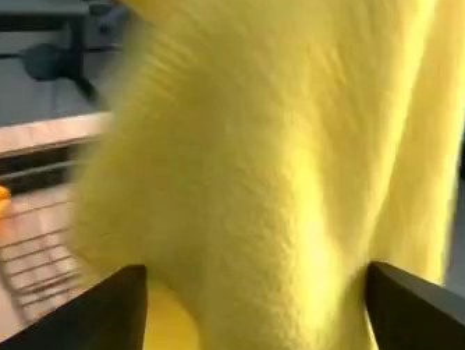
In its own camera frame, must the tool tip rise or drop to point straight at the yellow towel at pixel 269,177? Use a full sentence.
To point straight at the yellow towel at pixel 269,177, the robot's hand shifts in its camera picture up.
